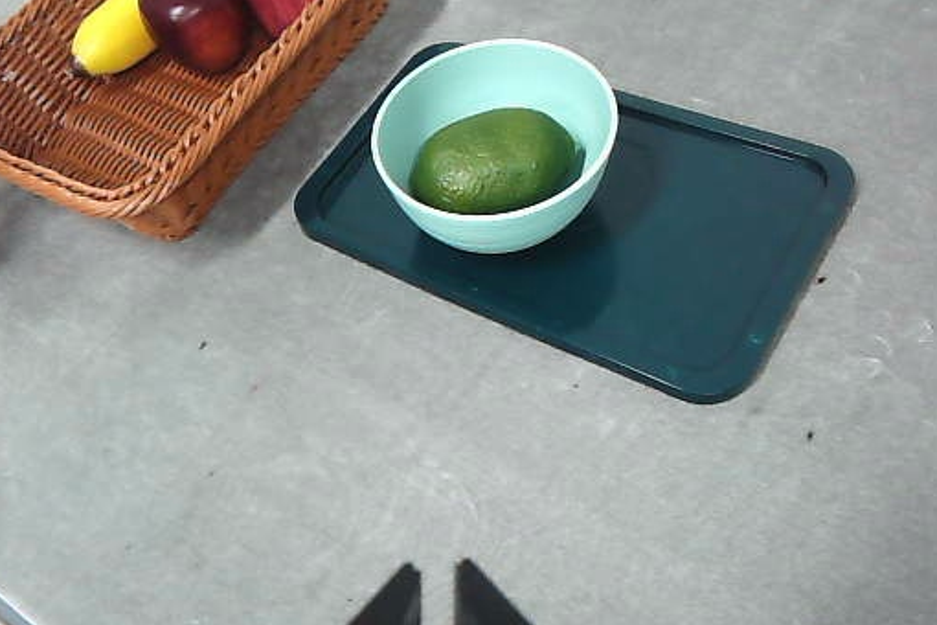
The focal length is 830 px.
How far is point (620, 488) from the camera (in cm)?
36.4
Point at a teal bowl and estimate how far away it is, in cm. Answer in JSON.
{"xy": [583, 113], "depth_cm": 41.5}
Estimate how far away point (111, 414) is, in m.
0.43
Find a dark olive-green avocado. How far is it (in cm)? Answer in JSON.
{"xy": [493, 159], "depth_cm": 39.9}
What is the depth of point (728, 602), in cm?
33.4
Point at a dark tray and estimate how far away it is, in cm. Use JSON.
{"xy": [713, 228], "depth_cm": 42.1}
